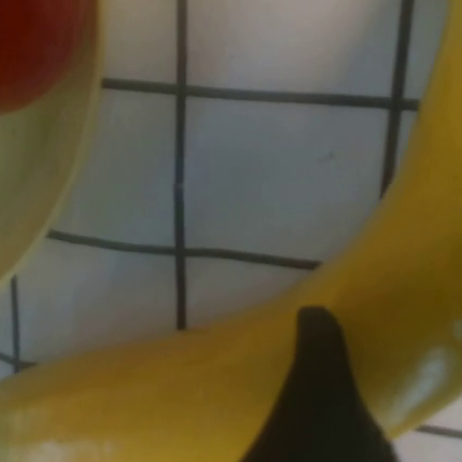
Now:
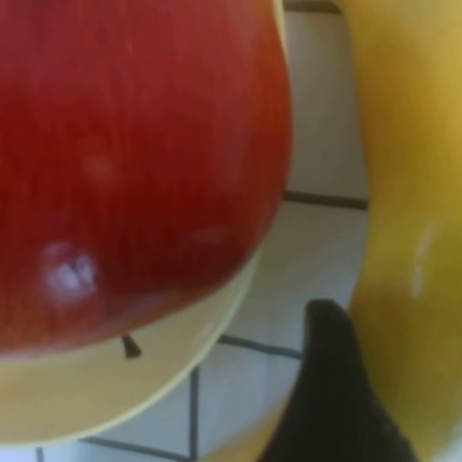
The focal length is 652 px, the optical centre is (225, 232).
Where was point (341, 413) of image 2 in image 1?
on the gripper
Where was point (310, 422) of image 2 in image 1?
on the gripper
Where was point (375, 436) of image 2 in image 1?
on the gripper
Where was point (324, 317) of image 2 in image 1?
on the gripper
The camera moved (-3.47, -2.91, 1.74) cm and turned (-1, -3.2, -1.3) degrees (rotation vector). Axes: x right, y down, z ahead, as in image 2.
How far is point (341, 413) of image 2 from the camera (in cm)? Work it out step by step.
Same point in image 1: it moves with the camera, so can't triangulate
Depth by eye ≈ 7.8 cm
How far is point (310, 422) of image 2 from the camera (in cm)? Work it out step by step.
Same point in image 1: it moves with the camera, so can't triangulate
Depth by eye ≈ 7.5 cm
